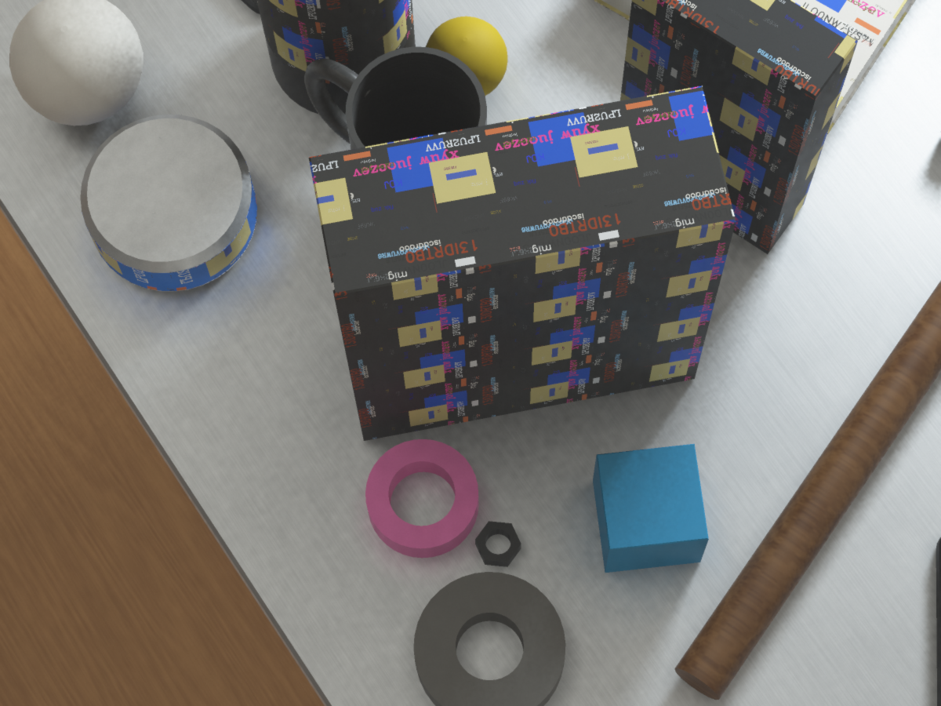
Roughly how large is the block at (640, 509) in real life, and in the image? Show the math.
Actual span: about 5.0 cm
Edge pixels: (597, 514), (703, 502)
Apparent span = sqrt((703 - 597)^2 + (514 - 502)^2) = 107 px
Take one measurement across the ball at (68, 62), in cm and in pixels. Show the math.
Actual span: about 6.6 cm
Edge pixels: (9, 62), (143, 62)
Apparent span = 143 - 9 = 134 px
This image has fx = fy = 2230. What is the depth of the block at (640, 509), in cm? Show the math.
Depth = focal length * actual span / apparent span = 2230 * 5.0 / 107 = 104.2 cm
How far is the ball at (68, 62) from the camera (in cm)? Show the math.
Depth = focal length * actual span / apparent span = 2230 * 6.6 / 134 = 109.8 cm
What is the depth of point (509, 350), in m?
1.007
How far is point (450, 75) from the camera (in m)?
1.056
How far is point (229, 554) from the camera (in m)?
1.080
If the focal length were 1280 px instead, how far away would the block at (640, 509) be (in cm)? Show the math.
Depth = focal length * actual span / apparent span = 1280 * 5.0 / 107 = 59.8 cm
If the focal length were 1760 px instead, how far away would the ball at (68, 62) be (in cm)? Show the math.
Depth = focal length * actual span / apparent span = 1760 * 6.6 / 134 = 86.7 cm
